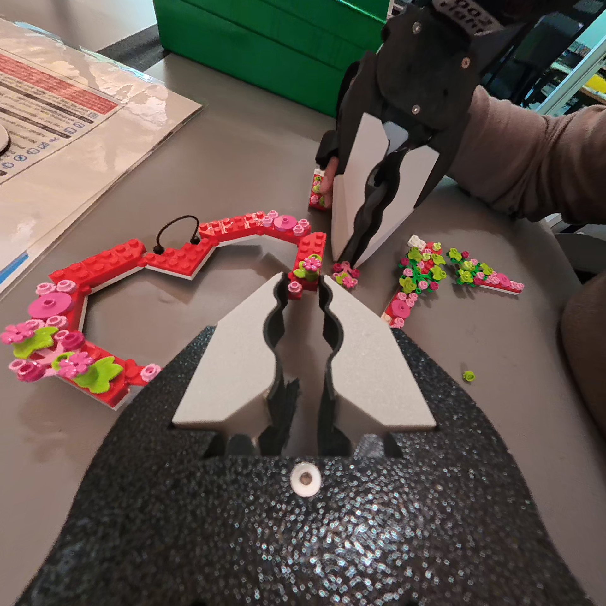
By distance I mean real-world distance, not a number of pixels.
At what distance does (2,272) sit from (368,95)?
0.790 ft

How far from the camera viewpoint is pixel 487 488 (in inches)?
2.05

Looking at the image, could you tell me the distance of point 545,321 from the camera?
26.1 centimetres

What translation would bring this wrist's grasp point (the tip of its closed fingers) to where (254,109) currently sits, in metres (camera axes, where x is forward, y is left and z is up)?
(0.151, 0.058, 0.215)

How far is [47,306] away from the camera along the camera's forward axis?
11.9cm

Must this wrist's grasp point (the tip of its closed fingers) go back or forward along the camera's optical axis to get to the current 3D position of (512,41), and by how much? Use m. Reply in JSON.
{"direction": "forward", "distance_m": 0.546}

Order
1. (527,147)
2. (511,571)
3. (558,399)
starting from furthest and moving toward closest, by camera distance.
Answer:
(527,147), (558,399), (511,571)

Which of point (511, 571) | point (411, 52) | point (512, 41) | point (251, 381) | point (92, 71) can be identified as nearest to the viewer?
point (511, 571)

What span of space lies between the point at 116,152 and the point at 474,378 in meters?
0.334

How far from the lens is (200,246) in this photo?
0.542 ft

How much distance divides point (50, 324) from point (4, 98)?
225mm

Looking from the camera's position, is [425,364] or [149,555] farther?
[425,364]

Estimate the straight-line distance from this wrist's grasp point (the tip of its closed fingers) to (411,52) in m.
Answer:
0.159

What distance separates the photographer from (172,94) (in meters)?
0.264

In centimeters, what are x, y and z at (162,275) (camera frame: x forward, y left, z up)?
(16.5, 9.1, 1.8)

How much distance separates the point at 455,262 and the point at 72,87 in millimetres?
386

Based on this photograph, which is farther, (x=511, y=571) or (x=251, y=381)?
(x=251, y=381)

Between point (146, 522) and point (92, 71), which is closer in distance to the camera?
point (146, 522)

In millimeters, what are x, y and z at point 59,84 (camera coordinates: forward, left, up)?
(223, 214, 192)

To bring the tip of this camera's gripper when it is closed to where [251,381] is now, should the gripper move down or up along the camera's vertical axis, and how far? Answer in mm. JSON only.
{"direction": "down", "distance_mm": 38}

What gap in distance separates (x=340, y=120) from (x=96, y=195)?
17.8 centimetres

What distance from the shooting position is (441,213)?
0.308 meters

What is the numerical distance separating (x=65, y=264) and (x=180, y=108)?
0.205 m

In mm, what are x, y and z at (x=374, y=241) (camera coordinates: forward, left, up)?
(199, -56, 48)

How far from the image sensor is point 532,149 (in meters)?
0.276

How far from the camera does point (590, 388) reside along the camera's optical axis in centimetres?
21.1

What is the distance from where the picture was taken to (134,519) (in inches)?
1.74
